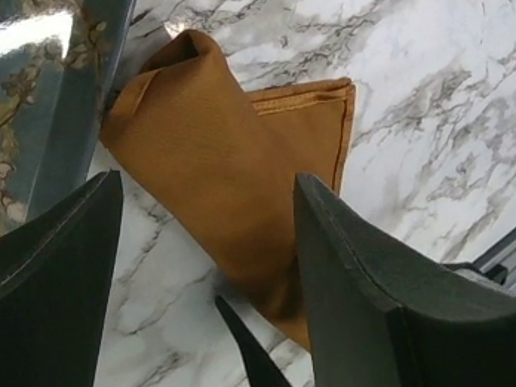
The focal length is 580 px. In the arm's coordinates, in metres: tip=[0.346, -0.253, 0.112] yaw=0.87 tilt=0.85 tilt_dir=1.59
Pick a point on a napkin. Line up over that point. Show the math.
Napkin: pixel (235, 151)
Going straight down, the gripper lands at: (55, 99)
Error right in the image ≈ 0.071 m
Error up in the image ≈ -0.036 m
Image right, in the arm's axes = (cos(yaw), sin(yaw)) = (cos(0.87), sin(0.87)) = (0.645, 0.764)
Image up, in the arm's axes = (-sin(yaw), cos(yaw)) = (-0.764, 0.645)
Move = error right * image right + error up * image up = 0.071 * (0.645, 0.764) + (-0.036) * (-0.764, 0.645) = (0.073, 0.031) m
Goal = tip + move = (0.346, -0.253) + (0.073, 0.031) = (0.419, -0.222) m
Distance to move = sqrt(0.073^2 + 0.031^2) = 0.079 m
Lined up before moving (within 0.02 m)? 0.079 >= 0.02, so no
